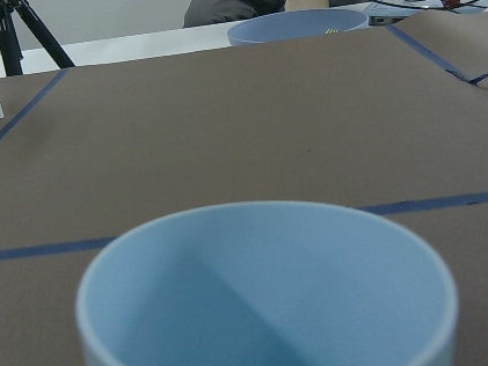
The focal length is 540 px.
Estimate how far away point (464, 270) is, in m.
0.236
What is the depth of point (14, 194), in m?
0.370
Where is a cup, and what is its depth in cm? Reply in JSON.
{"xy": [260, 295], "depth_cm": 17.6}
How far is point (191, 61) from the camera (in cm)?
62.3
